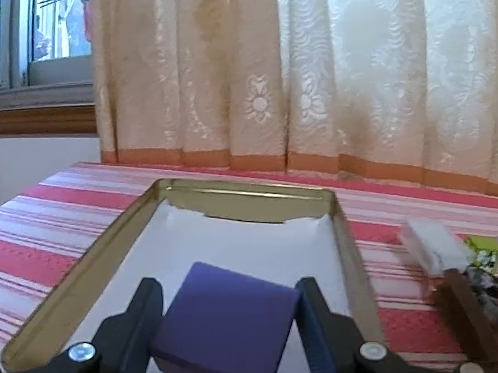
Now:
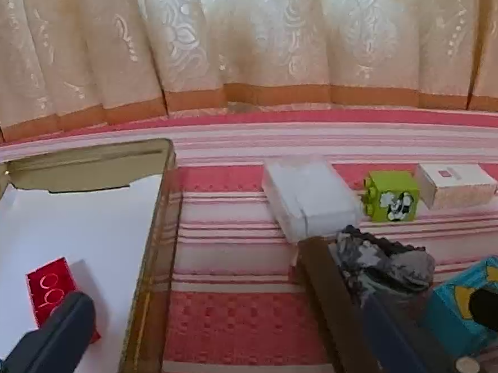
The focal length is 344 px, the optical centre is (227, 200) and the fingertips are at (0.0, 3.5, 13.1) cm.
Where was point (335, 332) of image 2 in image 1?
[476, 327]
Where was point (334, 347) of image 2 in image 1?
[475, 338]
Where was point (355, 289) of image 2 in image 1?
[481, 301]
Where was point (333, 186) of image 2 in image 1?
[452, 240]
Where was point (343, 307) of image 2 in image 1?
[476, 311]
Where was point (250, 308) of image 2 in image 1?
[403, 318]
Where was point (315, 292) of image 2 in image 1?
[458, 303]
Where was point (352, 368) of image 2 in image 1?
[489, 350]
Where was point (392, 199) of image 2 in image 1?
[484, 255]
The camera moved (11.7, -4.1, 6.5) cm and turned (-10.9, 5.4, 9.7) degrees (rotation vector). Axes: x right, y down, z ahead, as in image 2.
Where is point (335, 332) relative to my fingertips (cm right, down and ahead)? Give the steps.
In image 1: (476, 327)
Lens distortion: too large to triangulate
Estimated depth ≈ 15.2 cm
Right of the camera ≈ 5.2 cm
Down from the camera ≈ 6.4 cm
From the fingertips = (right, down, depth) - fingertips = (5.2, 6.4, 15.2) - (0.0, 3.5, 13.1) = (5.2, 2.9, 2.1) cm
Between the fingers? no
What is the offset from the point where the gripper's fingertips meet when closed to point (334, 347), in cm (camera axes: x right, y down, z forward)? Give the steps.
In image 1: (475, 338)
Lens distortion: too large to triangulate
Estimated depth ≈ 16.0 cm
Right of the camera ≈ 5.5 cm
Down from the camera ≈ 7.6 cm
From the fingertips = (right, down, depth) - fingertips = (5.5, 7.6, 16.0) - (0.0, 3.5, 13.1) = (5.5, 4.1, 2.9) cm
Between the fingers? no
